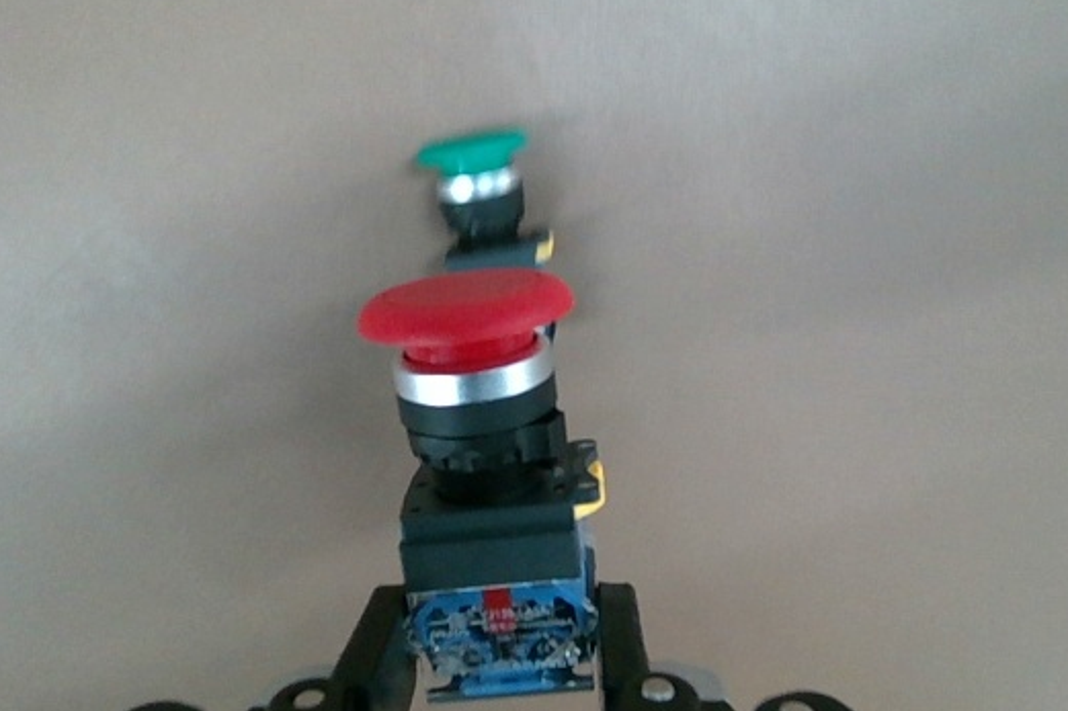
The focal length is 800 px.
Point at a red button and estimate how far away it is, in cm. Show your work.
Location: (456, 322)
Edge pixels: (362, 334), (571, 308)
Span in pixels = sqrt((571 - 362)^2 + (334 - 308)^2) = 211 px
Actual span ≈ 4.0 cm
Distance from the camera = focal length * actual span / span in pixels = 800 * 4.0 / 211 = 15.2 cm
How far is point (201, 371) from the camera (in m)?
0.316
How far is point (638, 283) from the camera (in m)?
0.307
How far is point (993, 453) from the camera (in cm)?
33.0
